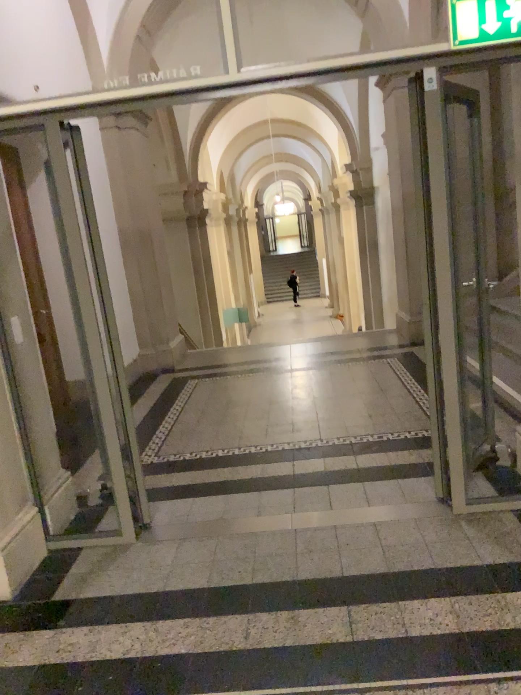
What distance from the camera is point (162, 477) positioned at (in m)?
3.69

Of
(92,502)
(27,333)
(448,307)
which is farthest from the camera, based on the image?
(92,502)

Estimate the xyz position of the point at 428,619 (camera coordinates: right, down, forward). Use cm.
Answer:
(64, 105, 217)

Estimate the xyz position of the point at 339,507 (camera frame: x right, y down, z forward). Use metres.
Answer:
(0.43, 0.90, 3.11)

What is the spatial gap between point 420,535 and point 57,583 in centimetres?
173

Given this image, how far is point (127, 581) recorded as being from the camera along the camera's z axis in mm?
2646

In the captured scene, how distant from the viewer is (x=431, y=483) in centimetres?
317

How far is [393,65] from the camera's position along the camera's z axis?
8.20 feet

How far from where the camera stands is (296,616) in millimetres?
2275

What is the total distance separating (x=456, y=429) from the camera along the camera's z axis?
2895mm

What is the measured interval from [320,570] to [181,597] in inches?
24.2

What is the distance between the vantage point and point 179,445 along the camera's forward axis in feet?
13.9

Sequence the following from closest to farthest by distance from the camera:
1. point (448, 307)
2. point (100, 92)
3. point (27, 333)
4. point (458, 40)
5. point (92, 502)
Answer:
point (458, 40) → point (100, 92) → point (448, 307) → point (27, 333) → point (92, 502)

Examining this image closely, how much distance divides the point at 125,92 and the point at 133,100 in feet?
0.16

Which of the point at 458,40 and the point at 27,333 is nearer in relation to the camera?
the point at 458,40

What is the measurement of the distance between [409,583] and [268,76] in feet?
7.34

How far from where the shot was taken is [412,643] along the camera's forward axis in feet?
6.76

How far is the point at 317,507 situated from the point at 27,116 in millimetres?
2411

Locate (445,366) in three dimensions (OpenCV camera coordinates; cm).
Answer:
(93, 13, 288)

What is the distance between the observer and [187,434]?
4.45m

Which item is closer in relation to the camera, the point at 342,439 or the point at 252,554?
the point at 252,554

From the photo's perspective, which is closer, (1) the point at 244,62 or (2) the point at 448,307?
(1) the point at 244,62

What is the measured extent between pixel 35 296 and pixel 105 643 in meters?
2.11
